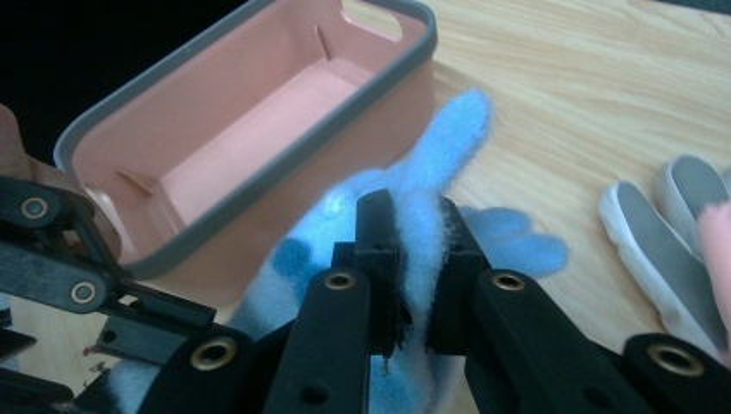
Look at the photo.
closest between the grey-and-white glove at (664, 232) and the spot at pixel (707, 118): the grey-and-white glove at (664, 232)
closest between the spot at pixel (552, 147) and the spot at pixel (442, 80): the spot at pixel (552, 147)
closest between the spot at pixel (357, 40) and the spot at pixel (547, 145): the spot at pixel (547, 145)
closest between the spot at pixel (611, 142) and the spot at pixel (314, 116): the spot at pixel (611, 142)
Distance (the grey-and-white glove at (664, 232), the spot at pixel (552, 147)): 3.9 inches
